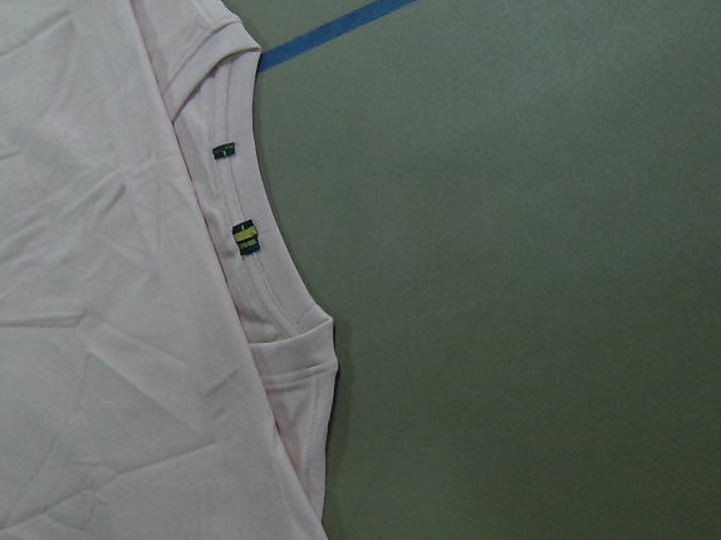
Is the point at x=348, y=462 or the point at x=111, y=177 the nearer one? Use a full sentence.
Out of the point at x=348, y=462 and the point at x=111, y=177, closest to the camera is the point at x=348, y=462.
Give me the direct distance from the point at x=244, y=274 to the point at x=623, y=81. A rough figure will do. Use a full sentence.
Taking depth into account, the point at x=244, y=274 and the point at x=623, y=81 are 200 mm apart.
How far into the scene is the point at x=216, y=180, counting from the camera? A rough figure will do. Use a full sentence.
Seen from the camera, the point at x=216, y=180 lies at a depth of 312 mm.
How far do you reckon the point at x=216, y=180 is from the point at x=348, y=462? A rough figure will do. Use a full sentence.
The 3D distance between the point at x=216, y=180 and the point at x=348, y=462 comes to 160 mm.
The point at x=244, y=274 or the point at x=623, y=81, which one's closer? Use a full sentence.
Between the point at x=623, y=81 and the point at x=244, y=274, the one more in the foreground is the point at x=623, y=81.
